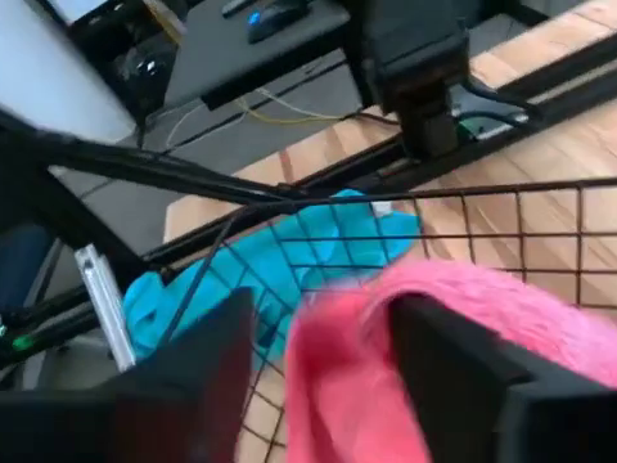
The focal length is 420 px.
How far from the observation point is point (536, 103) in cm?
44.6

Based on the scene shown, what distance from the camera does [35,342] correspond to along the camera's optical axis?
21.18 inches

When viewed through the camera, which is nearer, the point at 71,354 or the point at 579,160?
the point at 579,160

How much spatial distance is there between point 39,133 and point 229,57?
53.3cm

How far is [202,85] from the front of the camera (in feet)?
2.608

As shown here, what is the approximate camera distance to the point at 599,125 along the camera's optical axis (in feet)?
1.332

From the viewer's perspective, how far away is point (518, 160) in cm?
41.6

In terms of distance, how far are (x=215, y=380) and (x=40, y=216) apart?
1.345 ft

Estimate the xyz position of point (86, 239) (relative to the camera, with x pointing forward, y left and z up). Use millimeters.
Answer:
(424, 233, -9)

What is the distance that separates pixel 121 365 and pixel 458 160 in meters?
0.397

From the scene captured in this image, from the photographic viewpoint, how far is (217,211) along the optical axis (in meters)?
0.566

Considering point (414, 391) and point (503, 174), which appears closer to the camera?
point (414, 391)

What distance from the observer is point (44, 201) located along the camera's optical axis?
0.385 metres

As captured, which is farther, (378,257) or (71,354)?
(71,354)

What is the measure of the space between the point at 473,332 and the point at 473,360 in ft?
0.037

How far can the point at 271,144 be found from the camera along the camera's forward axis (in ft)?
7.419

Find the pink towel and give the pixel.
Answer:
[338, 354]

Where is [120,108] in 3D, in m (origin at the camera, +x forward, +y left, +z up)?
(3.284, 1.528, 0.996)
